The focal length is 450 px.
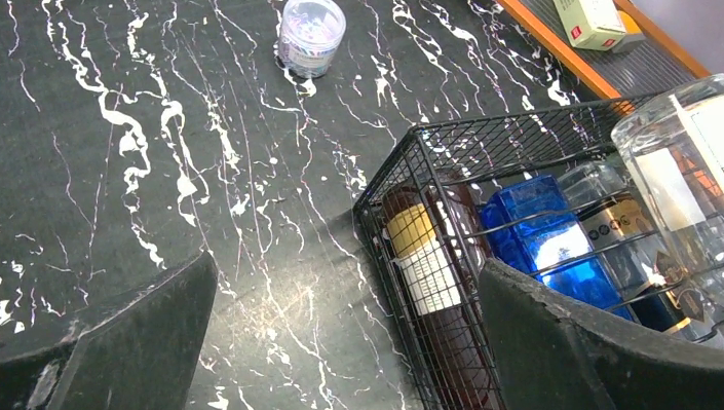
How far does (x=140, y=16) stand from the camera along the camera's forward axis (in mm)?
421

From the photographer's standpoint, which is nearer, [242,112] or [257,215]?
[257,215]

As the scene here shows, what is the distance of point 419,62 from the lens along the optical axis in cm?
50.2

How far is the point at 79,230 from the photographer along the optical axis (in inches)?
13.29

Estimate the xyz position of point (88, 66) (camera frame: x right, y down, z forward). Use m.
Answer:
(-0.244, -0.124, 0.388)

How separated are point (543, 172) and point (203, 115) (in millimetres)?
362

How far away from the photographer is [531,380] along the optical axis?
0.346ft

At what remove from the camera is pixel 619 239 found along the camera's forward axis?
1.293 feet

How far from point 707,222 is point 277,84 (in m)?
0.372

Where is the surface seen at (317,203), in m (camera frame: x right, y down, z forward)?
(-0.040, -0.001, 0.404)

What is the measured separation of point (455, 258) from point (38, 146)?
0.346 m

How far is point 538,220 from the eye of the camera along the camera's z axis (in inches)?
15.27

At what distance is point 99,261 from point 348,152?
23.3 centimetres

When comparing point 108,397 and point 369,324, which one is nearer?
point 108,397

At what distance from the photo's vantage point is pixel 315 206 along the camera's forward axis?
0.403m

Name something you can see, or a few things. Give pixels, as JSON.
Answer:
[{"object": "low black wire wine rack", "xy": [498, 137]}]

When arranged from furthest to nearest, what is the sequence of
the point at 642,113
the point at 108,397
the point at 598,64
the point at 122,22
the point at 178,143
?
the point at 598,64 > the point at 122,22 > the point at 178,143 > the point at 642,113 > the point at 108,397

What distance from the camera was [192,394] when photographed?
0.320m
